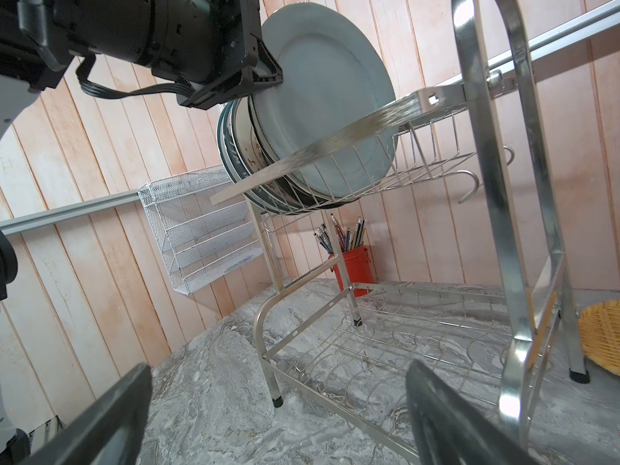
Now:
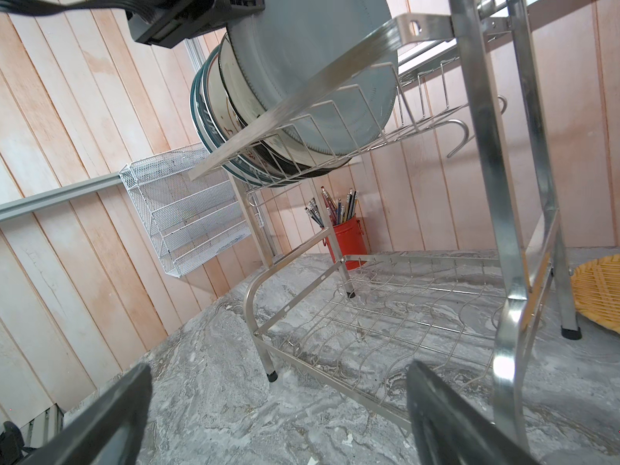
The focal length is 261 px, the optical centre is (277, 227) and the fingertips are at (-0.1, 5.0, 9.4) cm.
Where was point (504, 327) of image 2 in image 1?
[510, 365]
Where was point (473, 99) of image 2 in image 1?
[481, 151]
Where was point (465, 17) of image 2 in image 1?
[475, 83]
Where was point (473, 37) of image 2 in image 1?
[481, 103]
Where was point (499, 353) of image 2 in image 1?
[505, 391]
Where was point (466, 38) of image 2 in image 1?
[476, 101]
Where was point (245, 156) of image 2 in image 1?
[265, 186]
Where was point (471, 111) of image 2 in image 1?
[479, 160]
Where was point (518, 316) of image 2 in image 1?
[524, 355]
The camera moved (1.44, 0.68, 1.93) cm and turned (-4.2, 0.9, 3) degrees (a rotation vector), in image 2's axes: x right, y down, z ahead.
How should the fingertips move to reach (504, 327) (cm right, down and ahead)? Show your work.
Same point in image 1: (510, 365)
Lens distortion: small
Without the rotation = (510, 365) rotated by (4.2, -0.9, -3) degrees = (501, 328)
Parallax in x = 501 − 504 = -3 px, too small to triangulate
Depth by eye ≈ 17.2 cm
Right of the camera ≈ 15.0 cm
Down from the camera ≈ 6.2 cm
Offset = (right, down, depth) − fingertips = (15.0, 6.2, 17.2) − (-0.1, 5.0, 9.4) = (15.1, 1.2, 7.8) cm
Between the fingers? no
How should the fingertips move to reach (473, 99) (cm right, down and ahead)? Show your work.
Same point in image 1: (481, 151)
Lens distortion: small, but non-square pixels can throw off triangulation
Depth by eye ≈ 15.8 cm
Right of the camera ≈ 11.9 cm
Down from the camera ≈ -7.3 cm
Offset = (right, down, depth) − fingertips = (11.9, -7.3, 15.8) − (-0.1, 5.0, 9.4) = (12.0, -12.3, 6.4) cm
Between the fingers? no
